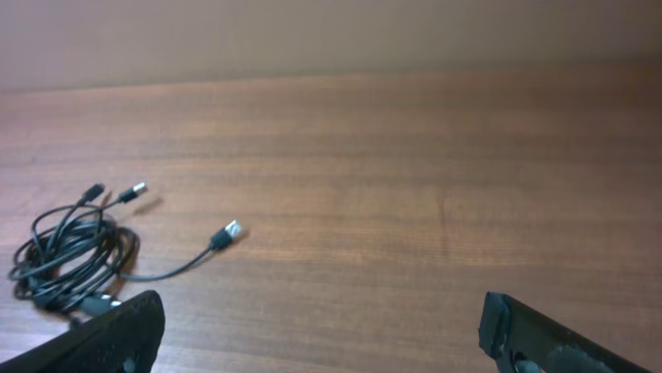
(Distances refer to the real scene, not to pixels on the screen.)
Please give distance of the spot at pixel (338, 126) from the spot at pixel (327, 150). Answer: About 5.3 cm apart.
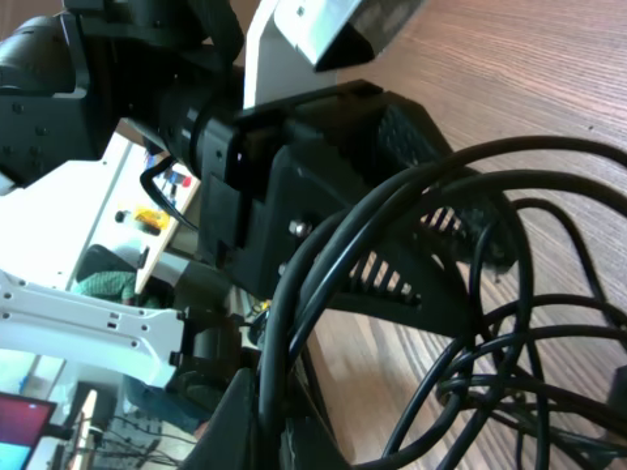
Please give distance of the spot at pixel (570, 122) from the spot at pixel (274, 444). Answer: About 36.4 cm apart.
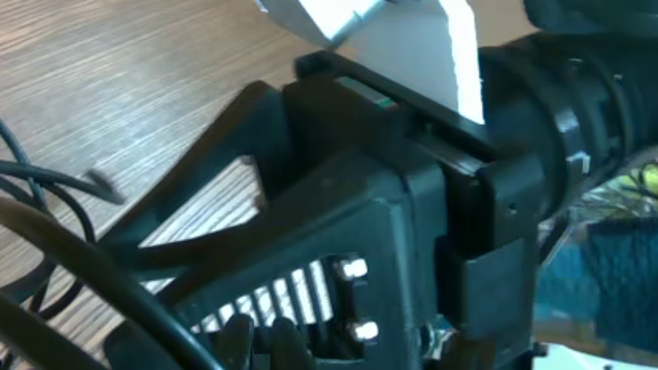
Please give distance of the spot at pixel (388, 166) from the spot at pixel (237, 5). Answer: About 38.1 cm apart.
